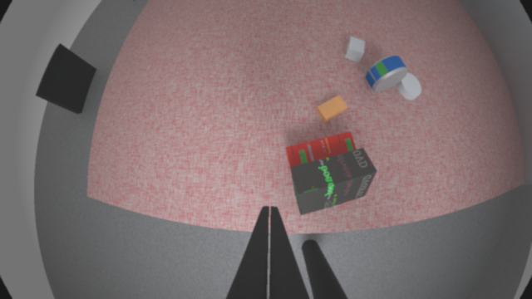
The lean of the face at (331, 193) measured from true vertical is 32°.
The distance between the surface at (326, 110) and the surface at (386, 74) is 13 centimeters.
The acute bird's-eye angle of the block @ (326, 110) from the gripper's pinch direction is 30°.
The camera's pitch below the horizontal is 78°.
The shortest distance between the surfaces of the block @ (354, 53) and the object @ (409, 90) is 10 centimeters.
